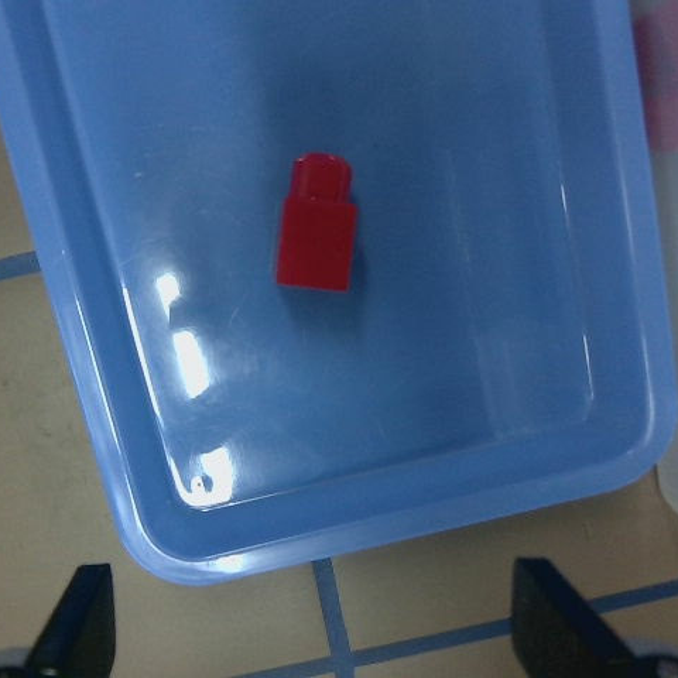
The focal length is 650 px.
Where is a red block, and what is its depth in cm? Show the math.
Location: (318, 212)
Endpoints: (311, 287), (327, 155)
Size in pixels = √((327 − 311)² + (287 − 155)²) = 133 px
Real size ≈ 5.7 cm
Depth = focal length × real size / size in pixels = 650 × 5.7 / 133 = 27.9 cm
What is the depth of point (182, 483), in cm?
32.4
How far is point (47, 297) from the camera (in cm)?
30.7
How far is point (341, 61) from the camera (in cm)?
29.5
